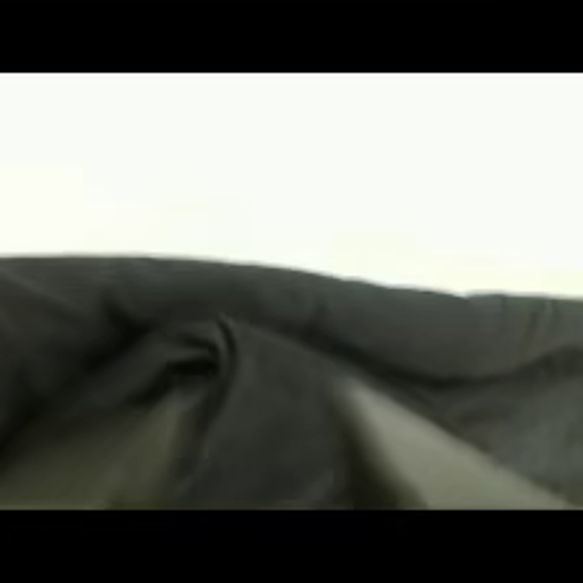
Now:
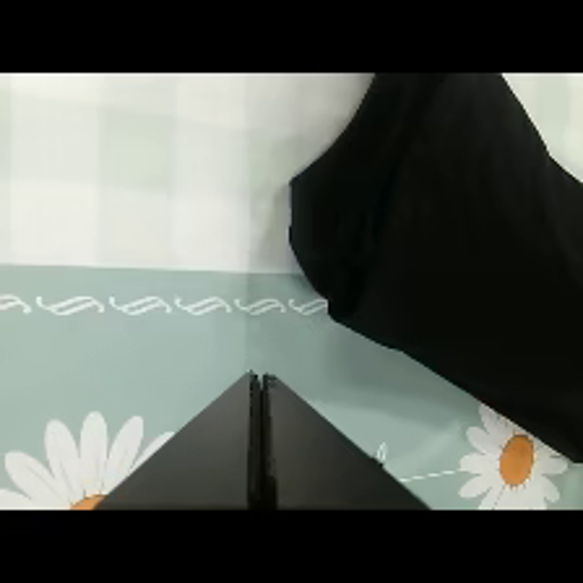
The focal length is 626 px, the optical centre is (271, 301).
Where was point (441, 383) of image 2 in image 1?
out of view
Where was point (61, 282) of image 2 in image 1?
out of view
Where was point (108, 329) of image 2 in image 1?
out of view
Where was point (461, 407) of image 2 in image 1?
out of view
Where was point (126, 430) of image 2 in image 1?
out of view
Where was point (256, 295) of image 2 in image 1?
out of view
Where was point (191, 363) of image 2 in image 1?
out of view
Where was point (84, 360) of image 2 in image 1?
out of view
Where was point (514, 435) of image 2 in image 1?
out of view
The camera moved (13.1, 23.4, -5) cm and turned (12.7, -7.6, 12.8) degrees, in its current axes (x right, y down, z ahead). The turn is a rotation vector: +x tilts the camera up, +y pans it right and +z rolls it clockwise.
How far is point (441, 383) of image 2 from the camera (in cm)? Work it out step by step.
In image 1: out of view, so can't triangulate
Depth ≈ 41.6 cm
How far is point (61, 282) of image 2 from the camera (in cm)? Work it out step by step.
In image 1: out of view, so can't triangulate
Depth ≈ 29.3 cm
